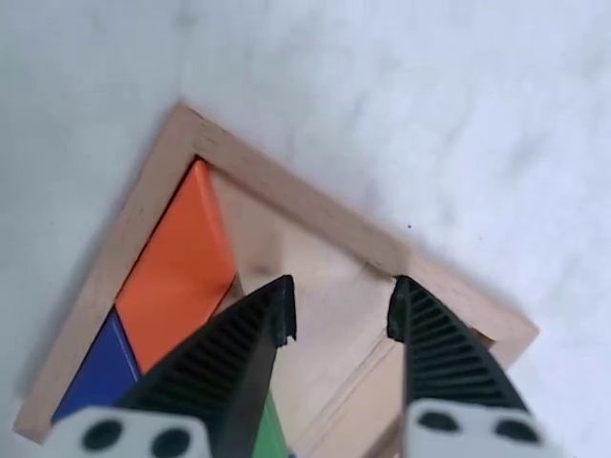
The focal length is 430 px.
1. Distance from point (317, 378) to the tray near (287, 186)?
~6.8 cm.
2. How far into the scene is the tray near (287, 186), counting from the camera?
~12.0 cm.
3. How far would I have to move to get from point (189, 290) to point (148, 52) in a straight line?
~6.7 cm.
